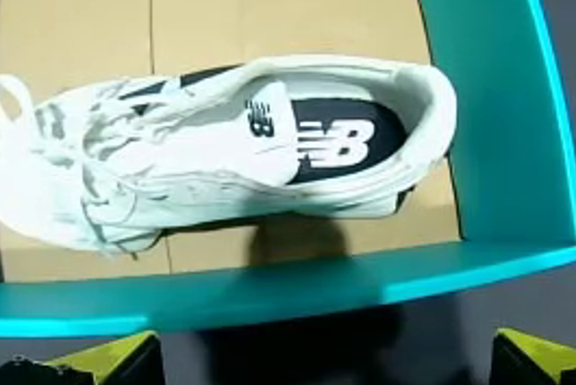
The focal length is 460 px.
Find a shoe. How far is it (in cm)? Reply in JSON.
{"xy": [324, 135], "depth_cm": 27.6}
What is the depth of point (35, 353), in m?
0.277
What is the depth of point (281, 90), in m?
0.235
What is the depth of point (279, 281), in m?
0.229
